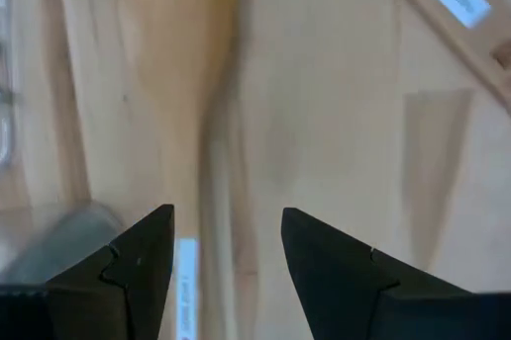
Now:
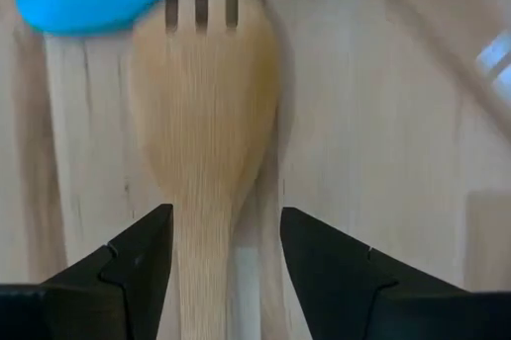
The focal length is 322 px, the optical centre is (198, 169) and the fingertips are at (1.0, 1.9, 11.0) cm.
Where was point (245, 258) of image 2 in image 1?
[215, 149]
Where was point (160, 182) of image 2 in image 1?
[150, 97]
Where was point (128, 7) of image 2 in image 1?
out of view
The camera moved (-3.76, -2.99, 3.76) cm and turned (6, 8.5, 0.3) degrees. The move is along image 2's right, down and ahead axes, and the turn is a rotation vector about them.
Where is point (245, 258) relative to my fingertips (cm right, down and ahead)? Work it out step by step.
Match in image 1: (215, 149)
Lens distortion: small
Corrected for the turn = (215, 149) rotated by (-6, -8.5, -0.3) degrees = (167, 183)
Disparity in x = 167 - 245 = -78 px
Pixels from centre = 167 - 198 = -31 px
Depth = (focal length * move right - pixels from centre * move ahead) / disparity = (322 * (-3.76) - (-31) * 3.76) / (-78) = (-1210.72 - (-116.56)) / (-78) = -1094.16 / (-78) = 14.0 cm
Right of the camera = (x - centre x) * depth / focal length = (245 - 198) * 14.0 / 322 = 2.0 cm
Down from the camera = (y - centre y) * depth / focal length = (258 - 169) * 14.0 / 322 = 3.9 cm
Offset = (right, down, depth) - fingertips = (2.0, 3.9, 14.0) - (1.0, 1.9, 11.0) = (1.0, 2.0, 3.0) cm
Between the fingers? no
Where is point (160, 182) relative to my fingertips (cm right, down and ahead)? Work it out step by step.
Match in image 1: (150, 97)
Lens distortion: small
Corrected for the turn = (150, 97) rotated by (-6, -8.5, -0.3) degrees = (101, 130)
Disparity in x = 101 - 160 = -59 px
Pixels from centre = 101 - 198 = -97 px
Depth = (focal length * move right - pixels from centre * move ahead) / disparity = (322 * (-3.76) - (-97) * 3.76) / (-59) = (-1210.72 - (-364.72)) / (-59) = -846 / (-59) = 14.3 cm
Right of the camera = (x - centre x) * depth / focal length = (160 - 198) * 14.3 / 322 = -1.7 cm
Down from the camera = (y - centre y) * depth / focal length = (182 - 169) * 14.3 / 322 = 0.6 cm
Offset = (right, down, depth) - fingertips = (-1.7, 0.6, 14.3) - (1.0, 1.9, 11.0) = (-2.7, -1.3, 3.3) cm
Between the fingers? no
